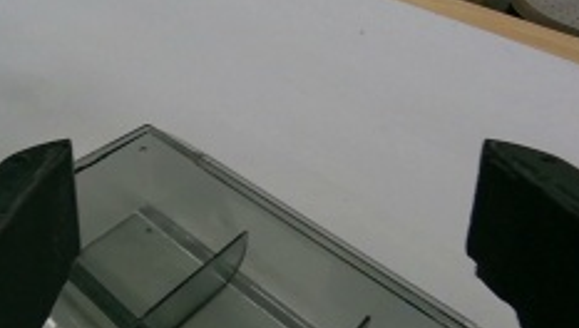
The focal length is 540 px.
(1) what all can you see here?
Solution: there's a see-through grey plastic tray with dividers on a white surface, two black gripper fingers, a light wooden edge and part of something rounded in the top right corner.
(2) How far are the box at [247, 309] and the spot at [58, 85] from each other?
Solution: 20.4cm
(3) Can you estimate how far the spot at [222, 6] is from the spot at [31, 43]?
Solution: 15.8cm
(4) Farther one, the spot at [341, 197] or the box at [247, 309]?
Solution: the spot at [341, 197]
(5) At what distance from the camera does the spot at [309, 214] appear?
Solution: 27.3cm
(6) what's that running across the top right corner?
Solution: it's a strip of light-coloured wood, like the edge of a table or frame.
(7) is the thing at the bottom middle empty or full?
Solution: looks empty
